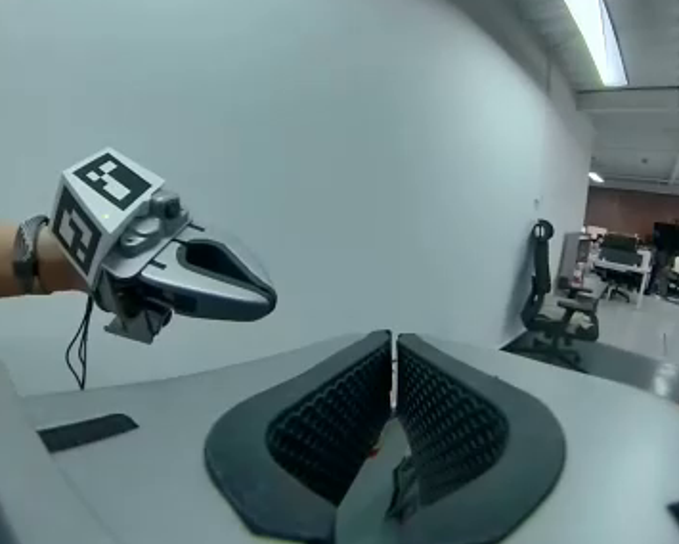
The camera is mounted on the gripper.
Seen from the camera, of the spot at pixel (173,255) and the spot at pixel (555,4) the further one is the spot at pixel (555,4).
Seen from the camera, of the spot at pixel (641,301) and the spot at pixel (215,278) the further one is the spot at pixel (641,301).
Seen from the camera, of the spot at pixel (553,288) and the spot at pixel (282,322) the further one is the spot at pixel (553,288).
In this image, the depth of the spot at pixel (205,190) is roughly 76 cm.
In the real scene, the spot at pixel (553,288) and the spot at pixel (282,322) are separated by 298 cm, point to point.
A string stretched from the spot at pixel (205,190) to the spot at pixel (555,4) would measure 221 cm.
